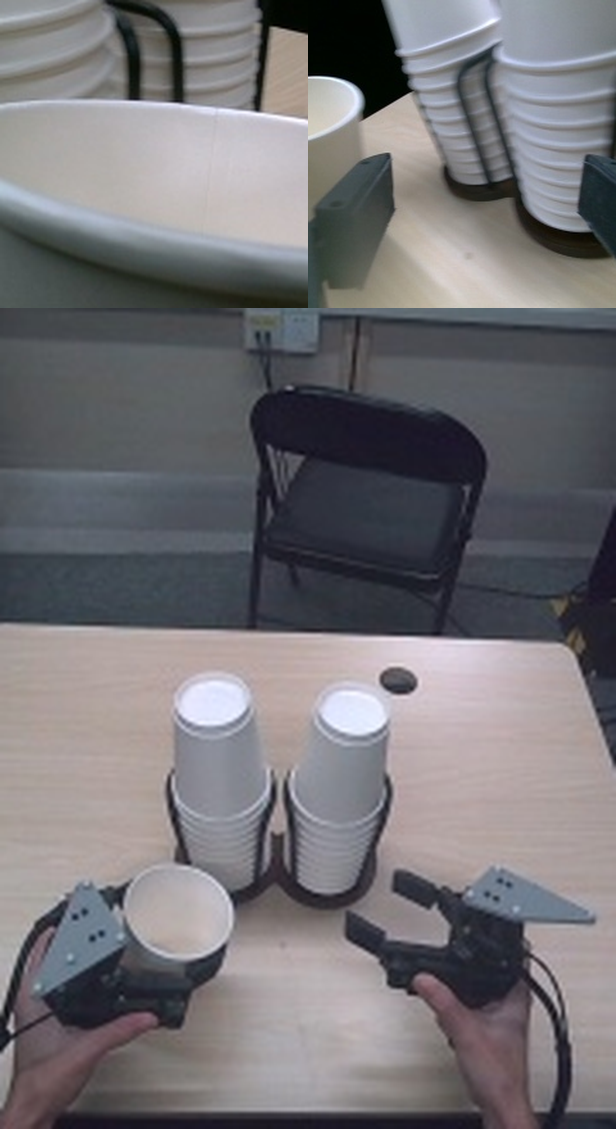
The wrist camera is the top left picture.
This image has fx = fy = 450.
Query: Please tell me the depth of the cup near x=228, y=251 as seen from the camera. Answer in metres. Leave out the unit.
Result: 0.040
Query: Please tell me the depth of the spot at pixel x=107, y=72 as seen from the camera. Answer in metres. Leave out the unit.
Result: 0.171
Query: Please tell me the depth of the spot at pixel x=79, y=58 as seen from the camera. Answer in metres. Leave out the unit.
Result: 0.151
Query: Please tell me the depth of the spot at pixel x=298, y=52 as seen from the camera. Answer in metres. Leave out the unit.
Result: 0.512
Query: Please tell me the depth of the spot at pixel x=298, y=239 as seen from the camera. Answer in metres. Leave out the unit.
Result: 0.111
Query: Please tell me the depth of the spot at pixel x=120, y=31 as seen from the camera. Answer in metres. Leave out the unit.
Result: 0.181
